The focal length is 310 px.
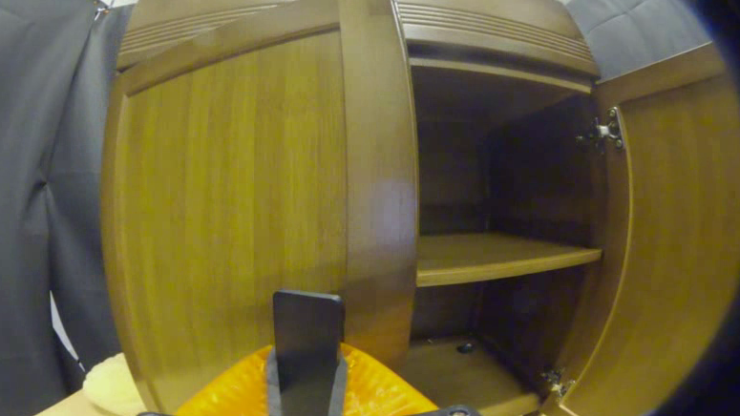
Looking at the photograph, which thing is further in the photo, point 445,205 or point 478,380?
point 445,205

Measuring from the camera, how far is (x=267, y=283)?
165mm

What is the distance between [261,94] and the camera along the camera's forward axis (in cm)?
16.6

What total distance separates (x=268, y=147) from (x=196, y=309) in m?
0.138

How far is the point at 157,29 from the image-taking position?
0.213 m

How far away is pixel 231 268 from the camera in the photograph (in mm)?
172

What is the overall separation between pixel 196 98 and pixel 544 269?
1.255ft

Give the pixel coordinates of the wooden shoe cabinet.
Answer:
(357, 0)

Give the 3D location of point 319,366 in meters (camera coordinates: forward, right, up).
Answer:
(0.111, -0.017, -0.075)

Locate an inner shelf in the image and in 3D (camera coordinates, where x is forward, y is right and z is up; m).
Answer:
(500,256), at (0.348, 0.163, -0.066)

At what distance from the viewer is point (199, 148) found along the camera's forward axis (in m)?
0.177

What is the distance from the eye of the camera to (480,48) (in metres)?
0.262

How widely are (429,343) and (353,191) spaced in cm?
60.0

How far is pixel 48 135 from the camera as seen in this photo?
1.669 ft

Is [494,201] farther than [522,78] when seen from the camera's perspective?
Yes

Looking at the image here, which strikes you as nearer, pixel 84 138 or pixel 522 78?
pixel 522 78

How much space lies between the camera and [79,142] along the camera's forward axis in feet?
1.967

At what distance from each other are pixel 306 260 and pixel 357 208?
1.69 inches

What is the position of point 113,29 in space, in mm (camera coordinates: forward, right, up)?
(656, -928, 800)
